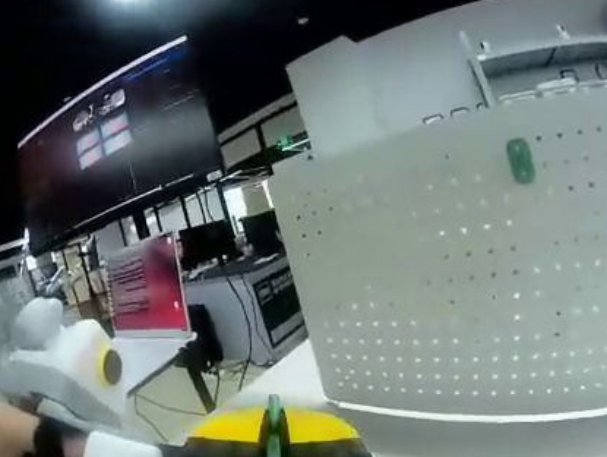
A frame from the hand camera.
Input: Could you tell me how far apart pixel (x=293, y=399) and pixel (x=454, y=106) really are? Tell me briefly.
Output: Roughly 264 centimeters in a straight line.
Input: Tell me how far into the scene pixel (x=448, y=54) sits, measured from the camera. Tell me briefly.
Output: Around 222 centimeters.
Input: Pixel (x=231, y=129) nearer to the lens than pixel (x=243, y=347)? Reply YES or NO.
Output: NO
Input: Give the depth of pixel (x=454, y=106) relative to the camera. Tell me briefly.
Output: About 231 centimeters from the camera.
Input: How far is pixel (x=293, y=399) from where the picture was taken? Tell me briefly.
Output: Roughly 50 centimeters from the viewpoint.
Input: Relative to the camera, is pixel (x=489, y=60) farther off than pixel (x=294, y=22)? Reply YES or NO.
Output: NO
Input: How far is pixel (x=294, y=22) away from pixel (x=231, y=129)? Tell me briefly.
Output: My estimate is 227 centimeters.
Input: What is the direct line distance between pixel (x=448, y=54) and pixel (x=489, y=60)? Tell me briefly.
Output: I get 70 centimeters.
